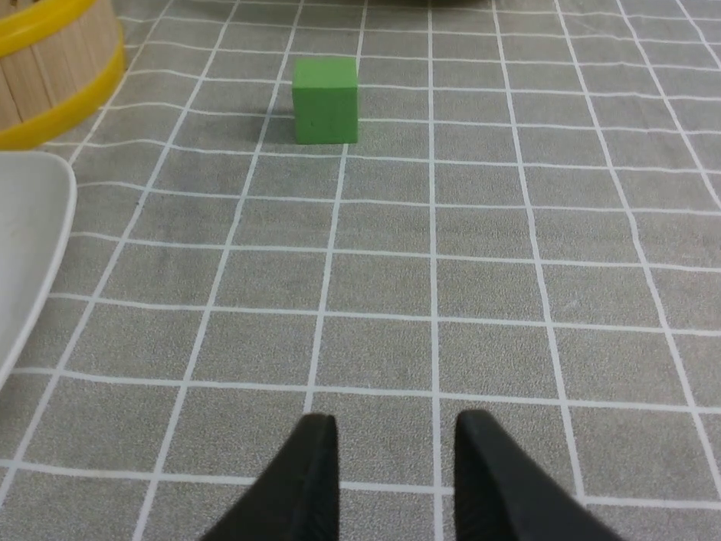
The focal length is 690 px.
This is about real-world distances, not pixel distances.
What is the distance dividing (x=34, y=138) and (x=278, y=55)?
0.163m

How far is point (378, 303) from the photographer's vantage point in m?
0.296

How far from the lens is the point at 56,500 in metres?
0.229

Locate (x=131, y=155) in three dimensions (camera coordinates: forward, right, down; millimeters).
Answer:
(376, -123, -61)

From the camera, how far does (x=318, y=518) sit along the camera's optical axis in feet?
0.294

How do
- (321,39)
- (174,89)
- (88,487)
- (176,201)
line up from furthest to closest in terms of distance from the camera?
(321,39)
(174,89)
(176,201)
(88,487)

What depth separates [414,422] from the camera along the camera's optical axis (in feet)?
0.824

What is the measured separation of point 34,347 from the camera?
10.91 inches

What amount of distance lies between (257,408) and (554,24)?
0.375 metres

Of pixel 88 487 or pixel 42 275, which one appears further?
pixel 42 275

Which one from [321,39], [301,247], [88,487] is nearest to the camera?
[88,487]

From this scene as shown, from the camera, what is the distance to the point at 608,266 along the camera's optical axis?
312 mm

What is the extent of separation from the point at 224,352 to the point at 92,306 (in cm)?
6.3

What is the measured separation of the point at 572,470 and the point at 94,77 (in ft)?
1.093

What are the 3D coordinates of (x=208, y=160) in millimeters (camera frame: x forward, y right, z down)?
(374, -81, -59)

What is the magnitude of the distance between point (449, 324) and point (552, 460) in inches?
2.79

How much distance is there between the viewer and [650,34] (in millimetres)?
488

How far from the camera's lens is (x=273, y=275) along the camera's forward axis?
0.308 meters

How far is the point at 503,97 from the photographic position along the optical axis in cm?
42.4

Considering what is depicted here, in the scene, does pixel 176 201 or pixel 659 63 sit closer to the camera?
pixel 176 201

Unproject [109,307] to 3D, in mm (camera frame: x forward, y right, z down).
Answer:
(293, -105, 16)

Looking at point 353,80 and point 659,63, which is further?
point 659,63

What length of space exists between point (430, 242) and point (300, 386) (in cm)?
10.1
